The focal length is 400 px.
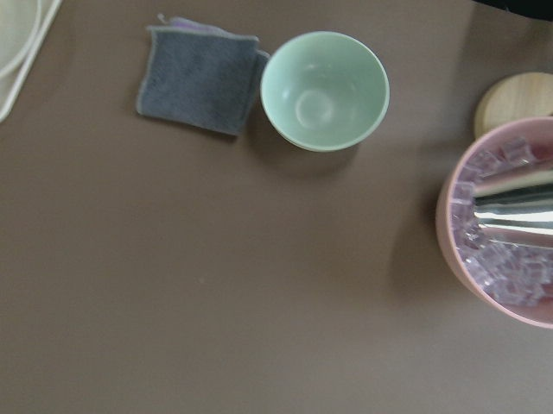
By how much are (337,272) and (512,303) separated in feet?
0.594

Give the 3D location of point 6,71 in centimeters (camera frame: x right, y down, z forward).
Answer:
(-28.1, -14.0, 41.2)

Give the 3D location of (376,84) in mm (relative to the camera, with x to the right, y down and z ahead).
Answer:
(100, -124, 406)

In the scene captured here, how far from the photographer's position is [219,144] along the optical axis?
0.433 m

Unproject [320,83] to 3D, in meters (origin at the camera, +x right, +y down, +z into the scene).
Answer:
(0.046, -0.133, 0.433)

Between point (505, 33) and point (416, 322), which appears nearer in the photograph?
point (416, 322)

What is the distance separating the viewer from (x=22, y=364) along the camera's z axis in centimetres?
39.0

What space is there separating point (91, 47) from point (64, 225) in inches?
7.58

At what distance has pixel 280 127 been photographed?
1.344 ft

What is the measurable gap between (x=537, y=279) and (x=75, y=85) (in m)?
0.528

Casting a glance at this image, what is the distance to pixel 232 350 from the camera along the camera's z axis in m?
0.413

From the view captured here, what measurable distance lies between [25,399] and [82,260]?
14.3cm

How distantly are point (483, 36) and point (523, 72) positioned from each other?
0.064 meters

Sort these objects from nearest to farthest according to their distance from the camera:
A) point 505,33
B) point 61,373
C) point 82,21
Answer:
1. point 61,373
2. point 82,21
3. point 505,33

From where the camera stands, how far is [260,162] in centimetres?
43.6

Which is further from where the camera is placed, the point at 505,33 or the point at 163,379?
the point at 505,33

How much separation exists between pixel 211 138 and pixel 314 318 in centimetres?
22.3

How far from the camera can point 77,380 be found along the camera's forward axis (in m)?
0.394

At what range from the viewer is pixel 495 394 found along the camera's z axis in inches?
17.19

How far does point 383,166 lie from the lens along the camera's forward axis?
0.444m

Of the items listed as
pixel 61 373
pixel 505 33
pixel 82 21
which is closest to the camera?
pixel 61 373

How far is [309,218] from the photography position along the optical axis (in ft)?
1.425
